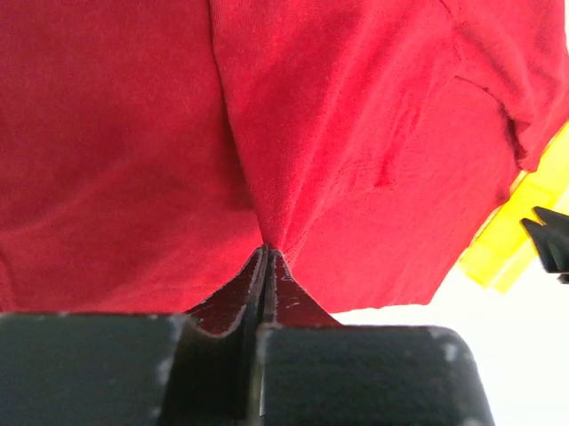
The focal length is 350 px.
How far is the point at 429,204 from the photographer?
38.6 cm

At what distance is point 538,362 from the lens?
734 millimetres

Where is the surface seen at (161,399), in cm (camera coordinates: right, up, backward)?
(-1.1, -1.6, -3.1)

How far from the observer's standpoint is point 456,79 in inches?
10.88

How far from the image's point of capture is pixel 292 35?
165mm

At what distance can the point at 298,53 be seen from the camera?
0.168 meters

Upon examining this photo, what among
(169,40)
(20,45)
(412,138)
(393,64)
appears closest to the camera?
(20,45)

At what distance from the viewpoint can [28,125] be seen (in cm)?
12.2

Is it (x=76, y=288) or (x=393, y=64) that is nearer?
(x=76, y=288)

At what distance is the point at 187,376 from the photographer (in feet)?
0.125

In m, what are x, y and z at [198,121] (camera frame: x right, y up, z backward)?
(-0.040, 0.045, -0.165)

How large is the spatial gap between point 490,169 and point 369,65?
0.327 metres

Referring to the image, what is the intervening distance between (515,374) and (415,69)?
80.5cm

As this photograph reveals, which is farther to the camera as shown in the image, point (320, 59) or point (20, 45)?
point (320, 59)

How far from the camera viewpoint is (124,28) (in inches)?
4.98

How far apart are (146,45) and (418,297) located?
533 millimetres

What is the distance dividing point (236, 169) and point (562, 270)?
47.5 cm
